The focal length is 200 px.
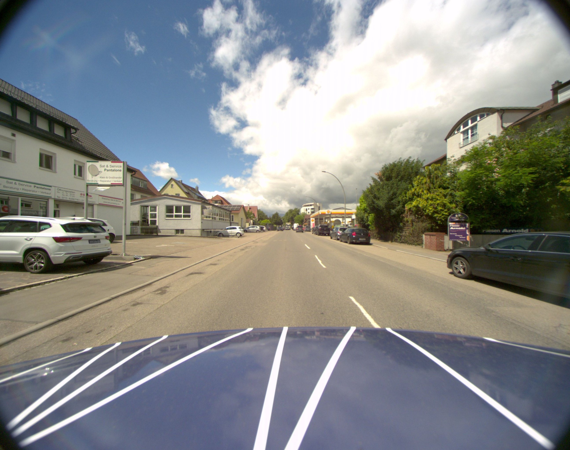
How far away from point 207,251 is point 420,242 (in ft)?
46.5

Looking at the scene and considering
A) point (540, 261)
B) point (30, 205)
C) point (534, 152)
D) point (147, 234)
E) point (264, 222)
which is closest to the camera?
point (540, 261)

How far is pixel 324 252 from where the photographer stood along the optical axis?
12.6 metres

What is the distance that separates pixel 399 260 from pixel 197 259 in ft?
32.9

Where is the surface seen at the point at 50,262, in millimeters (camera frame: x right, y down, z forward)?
(-6624, 1000, 5620)

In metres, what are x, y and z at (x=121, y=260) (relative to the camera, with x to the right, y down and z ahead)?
(-6.62, 1.33, 8.04)

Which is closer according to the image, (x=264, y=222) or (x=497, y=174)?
(x=497, y=174)

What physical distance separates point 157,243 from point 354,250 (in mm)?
14404

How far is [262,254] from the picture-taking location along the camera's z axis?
11.8 m

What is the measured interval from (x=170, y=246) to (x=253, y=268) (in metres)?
9.14

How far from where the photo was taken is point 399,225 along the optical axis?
16163mm

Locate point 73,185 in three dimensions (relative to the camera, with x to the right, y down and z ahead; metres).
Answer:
(-15.93, -3.11, 14.98)

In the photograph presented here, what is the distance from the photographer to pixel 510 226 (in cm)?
1334

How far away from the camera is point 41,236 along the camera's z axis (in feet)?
18.7

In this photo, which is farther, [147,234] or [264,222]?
[264,222]

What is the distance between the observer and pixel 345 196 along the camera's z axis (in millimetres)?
30502

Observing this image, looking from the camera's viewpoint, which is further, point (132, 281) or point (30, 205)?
point (30, 205)

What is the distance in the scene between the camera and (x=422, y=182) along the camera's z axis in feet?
46.4

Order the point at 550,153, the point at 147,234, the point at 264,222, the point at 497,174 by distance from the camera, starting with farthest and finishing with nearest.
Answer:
the point at 264,222, the point at 147,234, the point at 497,174, the point at 550,153

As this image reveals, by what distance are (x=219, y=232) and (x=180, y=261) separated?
2089 cm

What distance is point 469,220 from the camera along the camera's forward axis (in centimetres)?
1180

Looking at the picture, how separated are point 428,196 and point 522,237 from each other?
5484 millimetres

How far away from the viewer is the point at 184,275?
7.10 m
